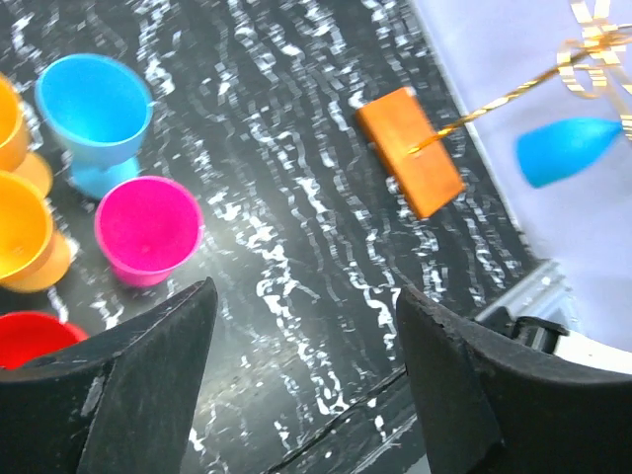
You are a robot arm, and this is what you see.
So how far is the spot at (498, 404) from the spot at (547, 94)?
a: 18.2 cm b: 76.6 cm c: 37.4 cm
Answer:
b
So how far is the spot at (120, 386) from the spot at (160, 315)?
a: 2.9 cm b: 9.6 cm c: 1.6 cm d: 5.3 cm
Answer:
a
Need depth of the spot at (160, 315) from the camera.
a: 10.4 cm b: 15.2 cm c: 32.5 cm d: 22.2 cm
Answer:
a
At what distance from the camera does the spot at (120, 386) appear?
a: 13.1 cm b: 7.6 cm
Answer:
b
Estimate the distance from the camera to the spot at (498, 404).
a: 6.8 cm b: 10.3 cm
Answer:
a
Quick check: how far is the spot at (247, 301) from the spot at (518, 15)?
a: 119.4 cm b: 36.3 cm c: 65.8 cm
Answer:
c
